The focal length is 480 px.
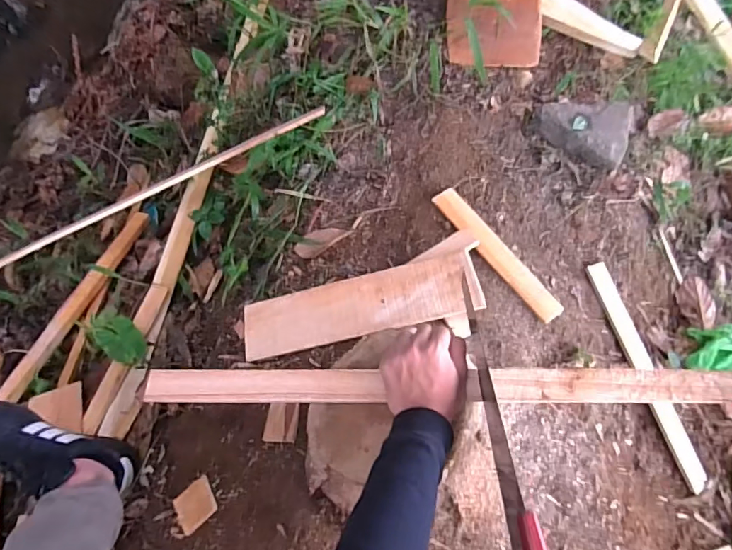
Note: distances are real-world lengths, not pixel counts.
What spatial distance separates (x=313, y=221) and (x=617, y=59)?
71.3 centimetres

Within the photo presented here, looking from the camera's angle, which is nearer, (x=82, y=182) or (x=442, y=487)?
(x=442, y=487)

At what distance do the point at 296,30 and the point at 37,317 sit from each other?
85.6cm

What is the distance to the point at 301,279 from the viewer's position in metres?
0.863

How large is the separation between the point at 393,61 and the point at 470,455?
75.6 centimetres

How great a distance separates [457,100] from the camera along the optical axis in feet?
3.069

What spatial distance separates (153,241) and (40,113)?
36.16 inches

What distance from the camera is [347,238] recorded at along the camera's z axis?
86.7cm

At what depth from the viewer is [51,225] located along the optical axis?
1182 mm

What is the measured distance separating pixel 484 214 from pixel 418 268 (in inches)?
6.85

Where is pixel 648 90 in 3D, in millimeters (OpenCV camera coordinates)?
(578, -377, 985)

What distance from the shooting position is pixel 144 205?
4.009 ft

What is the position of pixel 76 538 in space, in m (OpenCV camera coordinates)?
(-0.367, 0.334, 0.599)

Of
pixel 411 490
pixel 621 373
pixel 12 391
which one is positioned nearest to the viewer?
pixel 411 490

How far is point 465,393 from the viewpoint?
1.794ft

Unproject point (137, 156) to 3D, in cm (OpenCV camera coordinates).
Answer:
(-63.7, -33.1, 131.1)

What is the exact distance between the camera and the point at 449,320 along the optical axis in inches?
29.91

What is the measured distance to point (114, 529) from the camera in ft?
2.161

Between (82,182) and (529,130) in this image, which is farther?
(82,182)

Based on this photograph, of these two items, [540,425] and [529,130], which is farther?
[529,130]

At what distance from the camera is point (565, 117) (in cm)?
87.3

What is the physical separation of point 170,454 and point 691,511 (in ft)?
2.756

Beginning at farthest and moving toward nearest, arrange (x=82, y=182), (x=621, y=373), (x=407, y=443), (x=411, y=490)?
(x=82, y=182) → (x=621, y=373) → (x=407, y=443) → (x=411, y=490)
